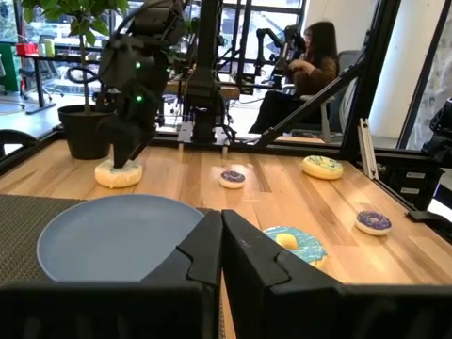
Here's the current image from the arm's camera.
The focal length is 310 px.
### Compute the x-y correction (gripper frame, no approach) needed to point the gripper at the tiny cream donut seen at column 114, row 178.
left: 14.9 cm, down: 13.1 cm

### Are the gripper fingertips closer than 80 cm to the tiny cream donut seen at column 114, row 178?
yep

